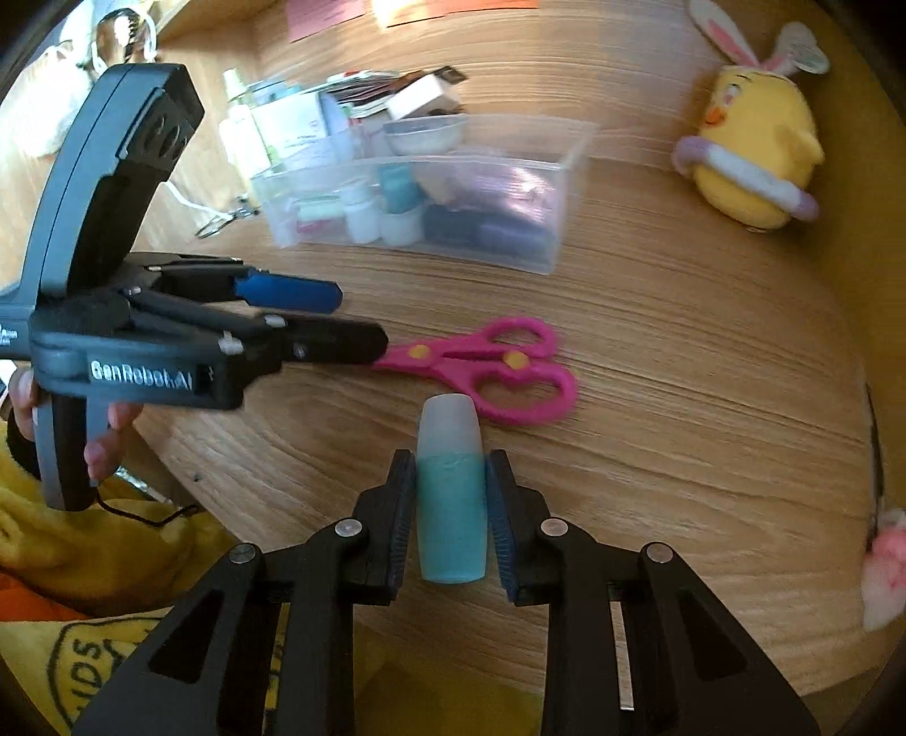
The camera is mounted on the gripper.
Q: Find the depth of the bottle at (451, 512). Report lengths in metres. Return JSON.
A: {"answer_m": 0.106}
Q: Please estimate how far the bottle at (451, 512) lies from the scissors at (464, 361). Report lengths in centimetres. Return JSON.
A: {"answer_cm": 7.3}
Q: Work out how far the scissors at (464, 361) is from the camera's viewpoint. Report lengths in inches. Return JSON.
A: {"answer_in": 6.3}
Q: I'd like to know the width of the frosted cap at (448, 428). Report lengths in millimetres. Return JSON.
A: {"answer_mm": 22}
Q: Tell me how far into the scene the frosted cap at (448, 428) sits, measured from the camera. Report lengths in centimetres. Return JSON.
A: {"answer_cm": 12.5}
